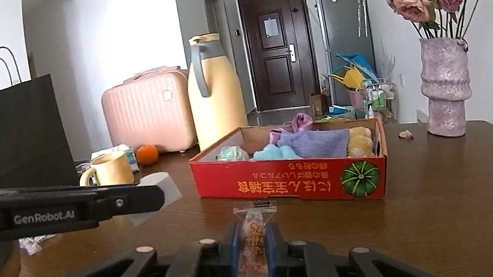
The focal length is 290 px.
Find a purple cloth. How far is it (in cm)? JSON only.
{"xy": [307, 143], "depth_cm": 52.8}
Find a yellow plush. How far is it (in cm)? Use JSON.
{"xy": [359, 143], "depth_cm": 50.8}
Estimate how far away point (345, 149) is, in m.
0.515
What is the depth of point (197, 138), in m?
0.823
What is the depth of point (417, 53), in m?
1.350
